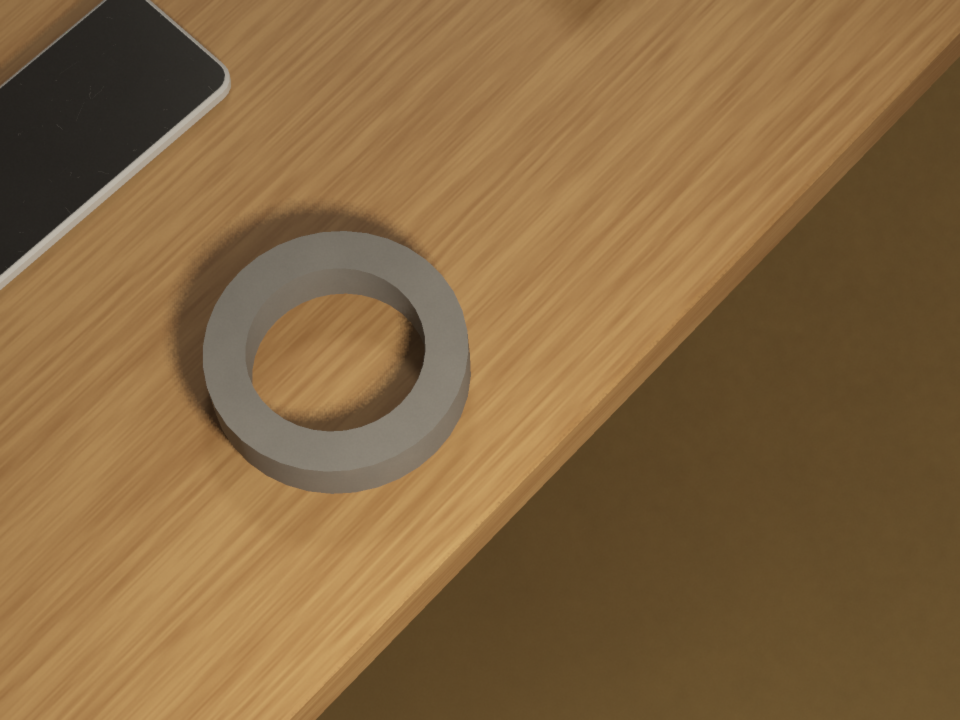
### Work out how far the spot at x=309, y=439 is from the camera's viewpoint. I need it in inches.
The depth is 43.1 in.

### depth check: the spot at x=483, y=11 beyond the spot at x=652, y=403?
no

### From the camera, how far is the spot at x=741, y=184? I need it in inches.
Its depth is about 45.8 in.

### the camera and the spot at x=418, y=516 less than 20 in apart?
no

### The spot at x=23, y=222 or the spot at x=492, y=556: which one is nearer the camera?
The spot at x=23, y=222 is closer to the camera.

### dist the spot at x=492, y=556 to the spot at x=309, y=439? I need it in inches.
approx 37.8 in

